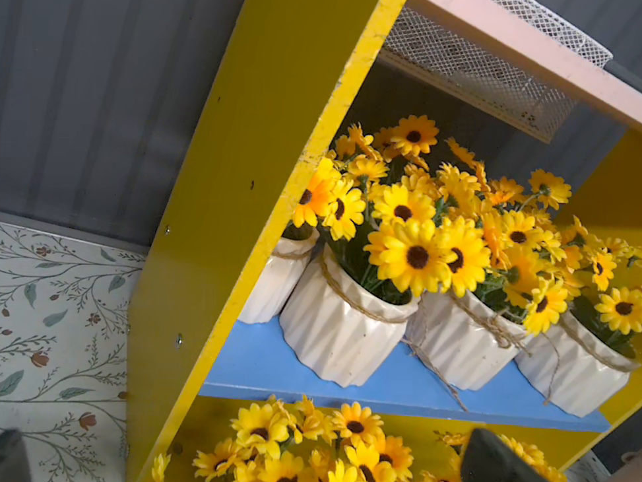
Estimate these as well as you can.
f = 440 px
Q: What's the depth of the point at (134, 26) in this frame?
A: approximately 45.3 centimetres
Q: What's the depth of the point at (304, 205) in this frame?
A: approximately 27.2 centimetres
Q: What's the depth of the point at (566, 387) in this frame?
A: approximately 52.6 centimetres
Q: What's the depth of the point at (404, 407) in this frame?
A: approximately 40.4 centimetres
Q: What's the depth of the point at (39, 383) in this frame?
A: approximately 37.9 centimetres
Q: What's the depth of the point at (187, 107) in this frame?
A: approximately 52.7 centimetres
